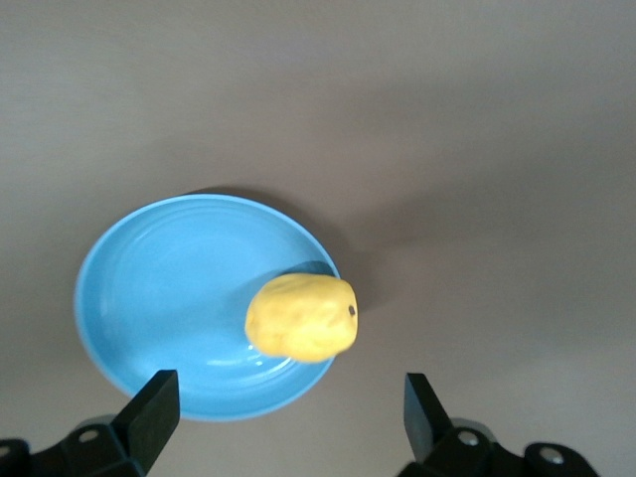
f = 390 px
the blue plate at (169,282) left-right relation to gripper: left
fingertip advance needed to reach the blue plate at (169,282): 14 cm
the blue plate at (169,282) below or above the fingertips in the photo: above
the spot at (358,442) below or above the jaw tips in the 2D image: below
